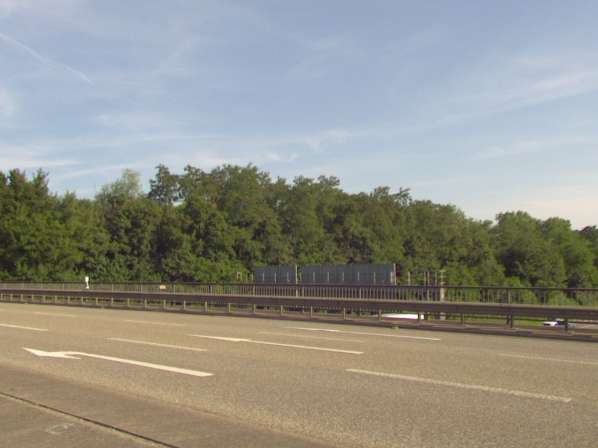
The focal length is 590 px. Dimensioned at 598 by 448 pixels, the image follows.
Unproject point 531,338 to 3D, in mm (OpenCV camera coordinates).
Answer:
(5546, 2661, 14178)

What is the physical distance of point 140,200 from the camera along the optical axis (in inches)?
2547

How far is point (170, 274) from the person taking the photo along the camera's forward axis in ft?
175

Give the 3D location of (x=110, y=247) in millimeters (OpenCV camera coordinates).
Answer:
(-16171, 1963, 49682)

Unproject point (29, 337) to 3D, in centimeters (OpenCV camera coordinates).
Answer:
(-615, 252, 1309)

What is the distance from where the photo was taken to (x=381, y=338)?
14.2m

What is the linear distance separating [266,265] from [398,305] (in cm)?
4618

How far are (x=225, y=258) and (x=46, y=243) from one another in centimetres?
1792

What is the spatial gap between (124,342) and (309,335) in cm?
469

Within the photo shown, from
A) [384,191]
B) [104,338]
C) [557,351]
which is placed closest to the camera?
[557,351]

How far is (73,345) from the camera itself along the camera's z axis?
11.5 metres

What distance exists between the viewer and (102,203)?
64.6 m

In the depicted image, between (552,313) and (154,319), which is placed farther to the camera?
(154,319)

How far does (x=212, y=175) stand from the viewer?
6557 cm

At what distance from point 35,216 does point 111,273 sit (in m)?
7.53

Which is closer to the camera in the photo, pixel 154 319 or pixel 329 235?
pixel 154 319

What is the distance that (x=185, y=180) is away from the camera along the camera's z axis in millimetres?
60768

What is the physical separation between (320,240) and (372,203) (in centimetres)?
998

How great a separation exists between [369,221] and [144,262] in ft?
109

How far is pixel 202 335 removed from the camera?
14.1m

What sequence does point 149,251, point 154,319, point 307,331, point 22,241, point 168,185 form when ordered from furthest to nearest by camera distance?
point 168,185 > point 149,251 > point 22,241 > point 154,319 > point 307,331

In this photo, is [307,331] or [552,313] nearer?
[552,313]

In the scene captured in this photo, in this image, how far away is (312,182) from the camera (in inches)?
2621
